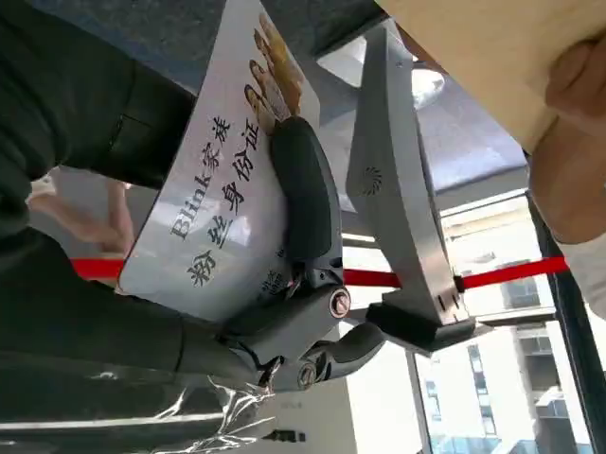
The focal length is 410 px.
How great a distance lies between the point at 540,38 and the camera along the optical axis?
0.298 metres

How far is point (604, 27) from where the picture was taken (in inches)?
11.77

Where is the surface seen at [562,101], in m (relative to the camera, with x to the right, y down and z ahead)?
(0.217, -0.105, 0.335)

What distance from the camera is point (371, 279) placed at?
1.160 m

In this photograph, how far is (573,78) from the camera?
32.4 cm

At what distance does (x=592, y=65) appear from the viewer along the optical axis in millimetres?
312

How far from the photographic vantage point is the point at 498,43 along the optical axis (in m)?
0.296

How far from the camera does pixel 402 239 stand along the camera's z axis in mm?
1206

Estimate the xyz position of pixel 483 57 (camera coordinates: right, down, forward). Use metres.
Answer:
(0.138, -0.131, 0.310)

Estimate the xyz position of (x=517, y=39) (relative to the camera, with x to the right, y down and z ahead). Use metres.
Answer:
(0.157, -0.138, 0.295)

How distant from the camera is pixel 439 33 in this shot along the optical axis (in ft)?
0.905

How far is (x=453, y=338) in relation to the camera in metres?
1.111
